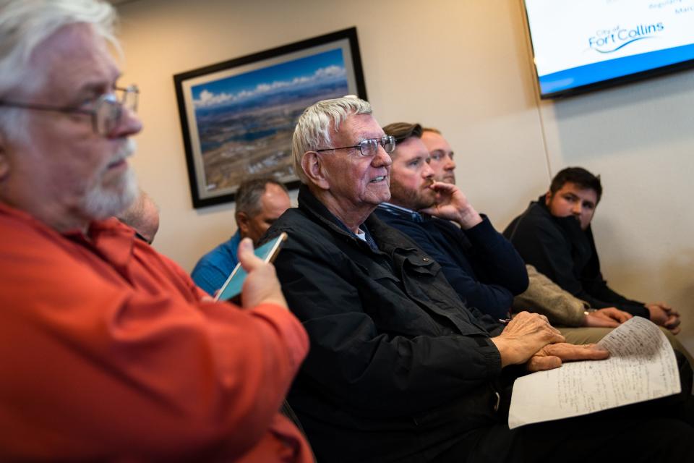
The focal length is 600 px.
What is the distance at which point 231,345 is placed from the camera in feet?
2.59

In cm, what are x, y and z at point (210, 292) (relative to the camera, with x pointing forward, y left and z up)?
(270, 61, -27)

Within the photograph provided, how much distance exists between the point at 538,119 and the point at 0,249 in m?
3.01

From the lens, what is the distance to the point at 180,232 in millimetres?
3865

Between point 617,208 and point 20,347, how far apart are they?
315cm

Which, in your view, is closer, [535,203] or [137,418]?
[137,418]

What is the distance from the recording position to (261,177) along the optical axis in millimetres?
3568

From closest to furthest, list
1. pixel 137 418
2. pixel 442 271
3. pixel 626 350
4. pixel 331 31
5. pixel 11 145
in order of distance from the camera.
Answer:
pixel 137 418 → pixel 11 145 → pixel 626 350 → pixel 442 271 → pixel 331 31

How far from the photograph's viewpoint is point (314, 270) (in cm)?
148

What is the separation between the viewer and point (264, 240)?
166 centimetres

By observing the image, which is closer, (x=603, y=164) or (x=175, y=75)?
(x=603, y=164)

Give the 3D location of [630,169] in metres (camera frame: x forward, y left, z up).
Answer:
(3.21, -1.51, 0.33)

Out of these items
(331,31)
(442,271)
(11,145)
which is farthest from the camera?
(331,31)

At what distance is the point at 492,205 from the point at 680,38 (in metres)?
1.24

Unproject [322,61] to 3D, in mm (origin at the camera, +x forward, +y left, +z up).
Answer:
(3580, 144, 1009)

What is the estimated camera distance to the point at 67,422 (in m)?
0.69

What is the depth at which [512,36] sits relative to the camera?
3.33 m

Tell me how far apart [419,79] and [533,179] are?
867 millimetres

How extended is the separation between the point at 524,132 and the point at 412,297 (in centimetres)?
194

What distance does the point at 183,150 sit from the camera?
3.86 meters

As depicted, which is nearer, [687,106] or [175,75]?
[687,106]

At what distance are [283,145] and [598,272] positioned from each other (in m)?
1.94

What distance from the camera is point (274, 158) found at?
367cm
